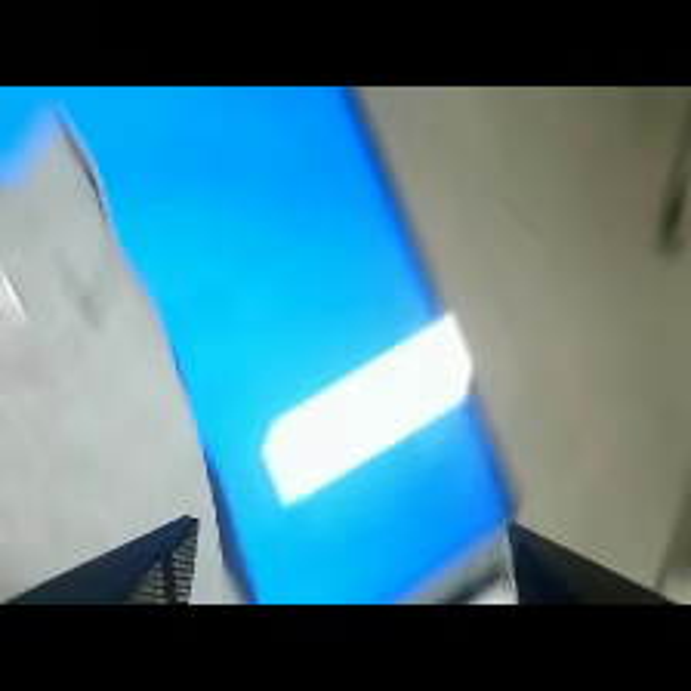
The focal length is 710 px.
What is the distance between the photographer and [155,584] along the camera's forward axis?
0.456 ft

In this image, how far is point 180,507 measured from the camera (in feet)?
1.508

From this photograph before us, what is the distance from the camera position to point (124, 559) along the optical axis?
13.4 cm

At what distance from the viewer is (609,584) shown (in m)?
0.124
